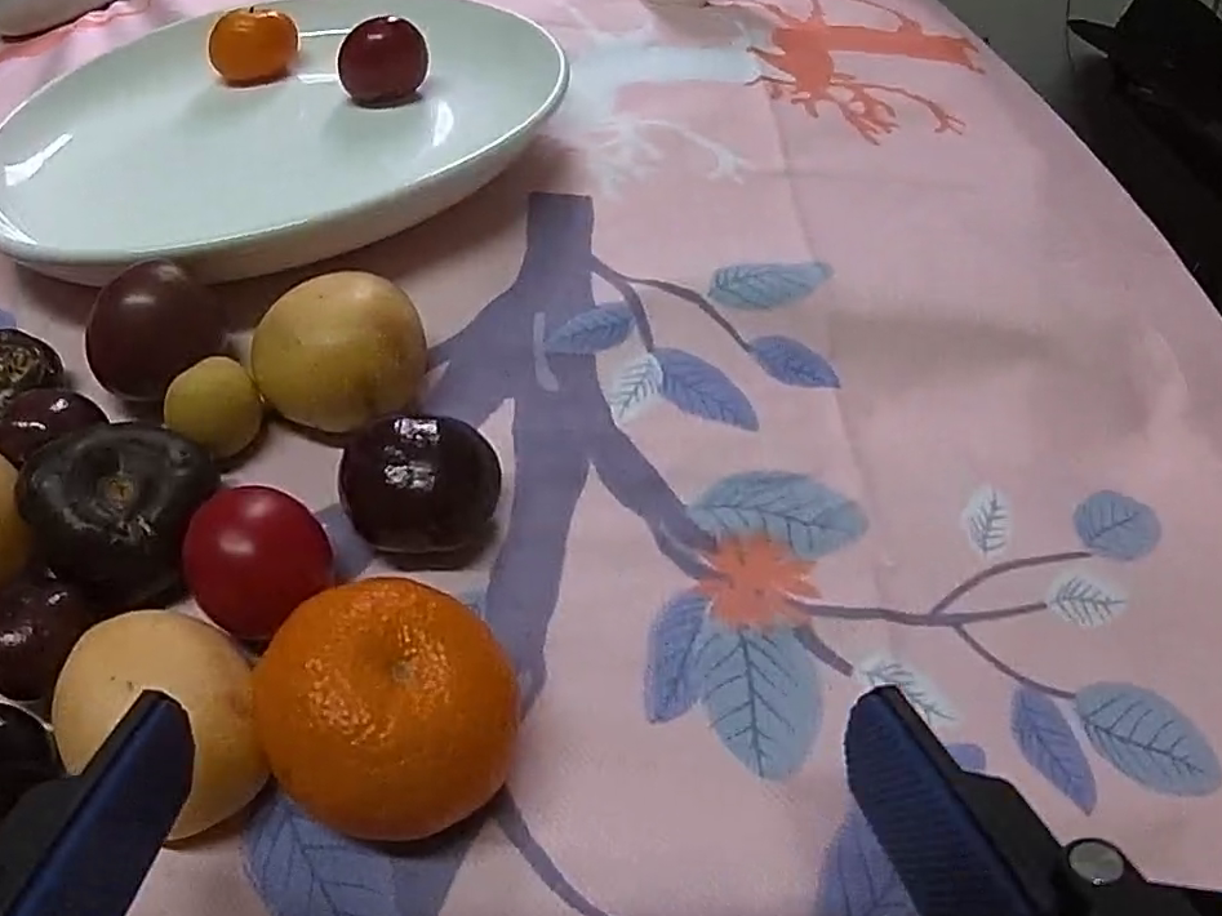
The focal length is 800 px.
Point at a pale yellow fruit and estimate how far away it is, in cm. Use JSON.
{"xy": [337, 354], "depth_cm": 18.7}
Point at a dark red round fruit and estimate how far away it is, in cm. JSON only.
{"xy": [380, 63], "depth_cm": 30.3}
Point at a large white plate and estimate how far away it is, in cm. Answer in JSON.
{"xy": [136, 156], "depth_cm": 30.1}
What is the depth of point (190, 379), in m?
0.186
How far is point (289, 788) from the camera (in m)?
0.123
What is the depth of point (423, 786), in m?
0.117
